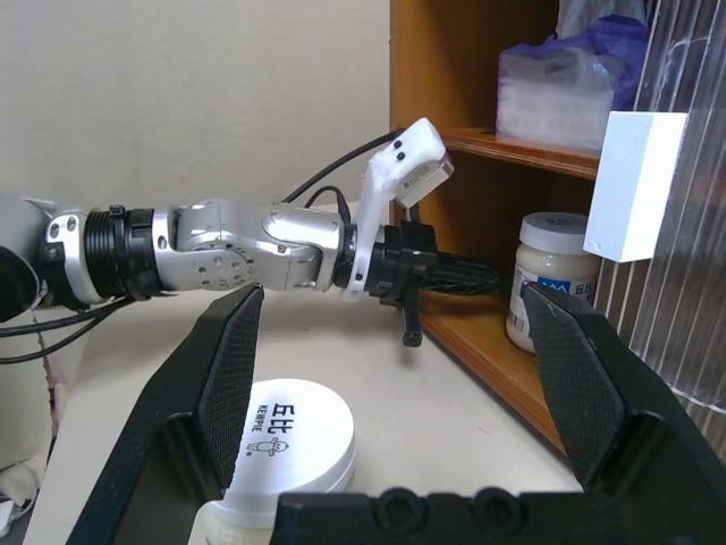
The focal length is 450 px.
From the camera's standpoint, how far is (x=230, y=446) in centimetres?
8.1

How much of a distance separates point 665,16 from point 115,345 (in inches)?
16.19

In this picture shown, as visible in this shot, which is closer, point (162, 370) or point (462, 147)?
point (162, 370)

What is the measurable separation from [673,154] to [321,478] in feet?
0.57

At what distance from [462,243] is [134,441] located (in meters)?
0.36

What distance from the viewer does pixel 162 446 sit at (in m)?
0.07

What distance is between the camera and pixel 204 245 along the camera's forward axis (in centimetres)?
27.3

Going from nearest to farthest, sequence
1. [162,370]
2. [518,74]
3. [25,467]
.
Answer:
[162,370], [518,74], [25,467]

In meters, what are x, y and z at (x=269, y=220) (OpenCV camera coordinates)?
(-0.054, -0.032, 0.289)

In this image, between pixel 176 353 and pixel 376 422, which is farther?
pixel 376 422

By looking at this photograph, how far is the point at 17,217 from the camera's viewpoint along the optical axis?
260 millimetres

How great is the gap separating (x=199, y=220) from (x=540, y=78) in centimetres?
23.0

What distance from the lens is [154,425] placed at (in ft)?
0.21

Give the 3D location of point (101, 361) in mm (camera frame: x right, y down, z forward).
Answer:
(-202, 73, 355)

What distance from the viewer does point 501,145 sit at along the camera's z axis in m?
0.27

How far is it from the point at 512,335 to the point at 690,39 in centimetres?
21.0

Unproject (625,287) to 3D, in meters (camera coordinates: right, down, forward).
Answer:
(0.122, 0.008, 0.198)

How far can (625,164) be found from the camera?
0.17 metres

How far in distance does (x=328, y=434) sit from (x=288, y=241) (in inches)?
6.03

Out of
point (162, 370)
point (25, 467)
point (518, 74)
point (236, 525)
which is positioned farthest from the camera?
point (25, 467)

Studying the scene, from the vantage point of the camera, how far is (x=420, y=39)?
329 millimetres

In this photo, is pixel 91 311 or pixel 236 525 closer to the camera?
pixel 236 525

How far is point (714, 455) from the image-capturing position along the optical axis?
0.199ft
